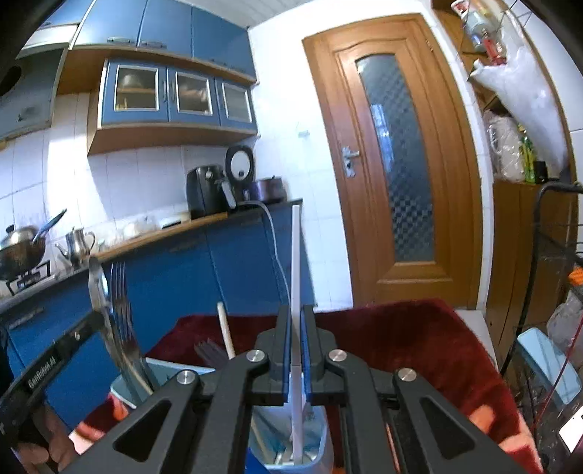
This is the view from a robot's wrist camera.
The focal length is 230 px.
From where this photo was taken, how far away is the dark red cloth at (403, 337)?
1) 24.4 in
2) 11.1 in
2)
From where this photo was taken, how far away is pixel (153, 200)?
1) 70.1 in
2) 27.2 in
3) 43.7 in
3)
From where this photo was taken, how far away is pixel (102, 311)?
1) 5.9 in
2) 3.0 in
1)
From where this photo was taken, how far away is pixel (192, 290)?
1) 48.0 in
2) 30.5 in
2)
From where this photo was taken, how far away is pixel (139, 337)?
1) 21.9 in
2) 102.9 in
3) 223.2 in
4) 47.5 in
1)
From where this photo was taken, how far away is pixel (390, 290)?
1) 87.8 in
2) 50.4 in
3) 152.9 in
2)
